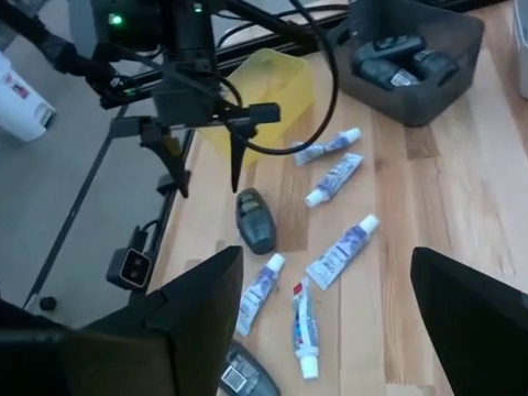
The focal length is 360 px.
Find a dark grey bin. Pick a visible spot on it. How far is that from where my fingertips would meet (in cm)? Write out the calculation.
Where the fingertips would meet: at (328, 261), depth ≈ 10.9 cm
Dark grey bin: at (451, 31), depth ≈ 46.7 cm
Forward = object depth - fingertip depth = 46.7 - 10.9 = 35.8 cm
Right of the fingertips ≈ 19.7 cm
Down from the fingertips ≈ -24.1 cm
Total distance = sqrt(forward^2 + right^2 + down^2) = sqrt(35.8^2 + 19.7^2 + (-24.1)^2) = 47.4 cm
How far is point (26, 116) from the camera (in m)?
2.72
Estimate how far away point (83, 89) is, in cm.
306.0
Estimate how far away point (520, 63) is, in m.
0.43
